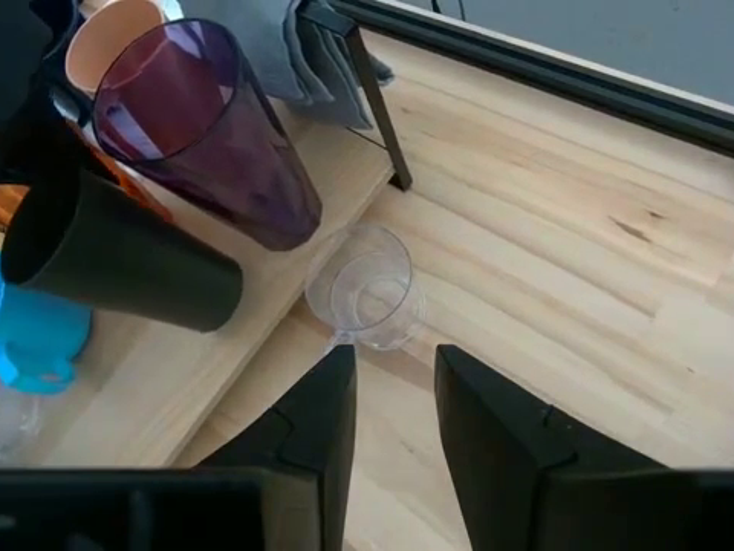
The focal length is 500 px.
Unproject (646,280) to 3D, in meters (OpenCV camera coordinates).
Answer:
(0.203, 0.004, 0.362)

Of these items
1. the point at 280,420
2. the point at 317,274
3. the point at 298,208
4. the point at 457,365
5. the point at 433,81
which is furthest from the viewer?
the point at 433,81

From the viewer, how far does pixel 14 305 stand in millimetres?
341

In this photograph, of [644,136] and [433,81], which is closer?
[644,136]

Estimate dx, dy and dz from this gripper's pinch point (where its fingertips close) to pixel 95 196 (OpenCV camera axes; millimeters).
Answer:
(-155, -62, 154)

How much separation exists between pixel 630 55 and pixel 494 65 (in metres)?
1.281

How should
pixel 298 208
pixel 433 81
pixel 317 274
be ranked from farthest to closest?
pixel 433 81 > pixel 317 274 > pixel 298 208

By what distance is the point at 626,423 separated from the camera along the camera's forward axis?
0.336 m

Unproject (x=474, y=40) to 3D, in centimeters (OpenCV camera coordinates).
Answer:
(9.7, -21.2, 44.7)

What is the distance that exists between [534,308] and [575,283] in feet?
0.117

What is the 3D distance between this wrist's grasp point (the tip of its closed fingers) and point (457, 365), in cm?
1.8

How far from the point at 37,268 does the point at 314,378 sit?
25.2 centimetres

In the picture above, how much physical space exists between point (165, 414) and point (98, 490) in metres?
0.378

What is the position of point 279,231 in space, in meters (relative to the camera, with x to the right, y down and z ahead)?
(-0.064, -0.032, 0.359)

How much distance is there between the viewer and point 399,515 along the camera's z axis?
1.153ft

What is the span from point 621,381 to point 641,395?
0.048 feet

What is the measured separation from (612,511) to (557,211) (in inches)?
14.80

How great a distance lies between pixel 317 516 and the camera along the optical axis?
0.055 meters

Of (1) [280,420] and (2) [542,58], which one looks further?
(2) [542,58]

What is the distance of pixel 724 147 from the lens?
1.228 ft

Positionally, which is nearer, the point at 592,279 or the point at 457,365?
the point at 457,365

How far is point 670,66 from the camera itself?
1.410 metres

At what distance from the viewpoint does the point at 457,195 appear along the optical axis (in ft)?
1.375

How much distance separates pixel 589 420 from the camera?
1.122 ft

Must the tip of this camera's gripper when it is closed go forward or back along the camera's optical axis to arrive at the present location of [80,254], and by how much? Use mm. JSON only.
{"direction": "forward", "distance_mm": 145}

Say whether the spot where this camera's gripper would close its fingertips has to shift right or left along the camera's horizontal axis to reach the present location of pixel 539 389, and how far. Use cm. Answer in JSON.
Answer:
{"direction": "right", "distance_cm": 11.6}

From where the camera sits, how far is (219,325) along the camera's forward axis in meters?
0.377
